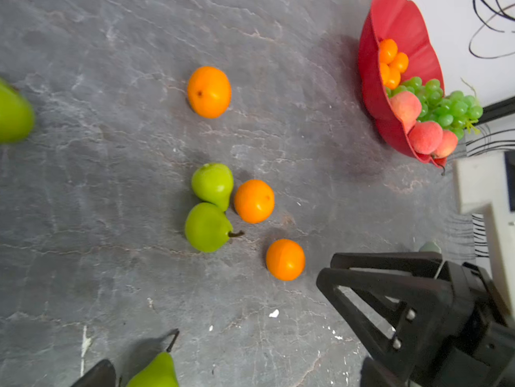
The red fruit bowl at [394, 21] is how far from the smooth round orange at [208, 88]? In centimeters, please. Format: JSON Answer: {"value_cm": 39.6}
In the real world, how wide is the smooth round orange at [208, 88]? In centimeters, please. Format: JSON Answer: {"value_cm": 3.2}
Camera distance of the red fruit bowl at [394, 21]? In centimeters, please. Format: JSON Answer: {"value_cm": 40.7}
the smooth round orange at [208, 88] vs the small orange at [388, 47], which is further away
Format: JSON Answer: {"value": "small orange"}
